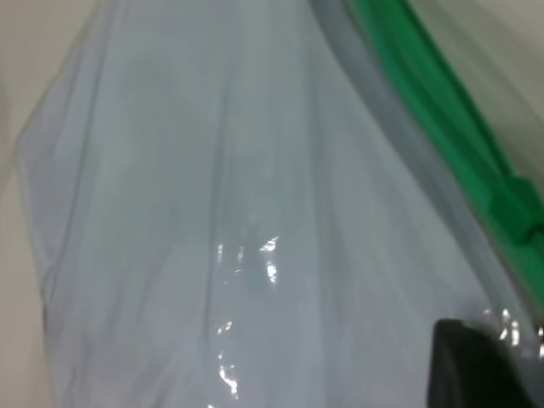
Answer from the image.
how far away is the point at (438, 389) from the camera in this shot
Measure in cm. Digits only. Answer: 12.2
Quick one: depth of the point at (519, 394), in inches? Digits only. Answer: 3.8
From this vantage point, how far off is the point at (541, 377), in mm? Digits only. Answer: 122
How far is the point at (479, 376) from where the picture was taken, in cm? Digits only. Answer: 10.1
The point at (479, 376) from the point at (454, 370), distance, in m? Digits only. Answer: 0.006
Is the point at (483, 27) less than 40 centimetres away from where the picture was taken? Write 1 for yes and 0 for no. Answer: 1
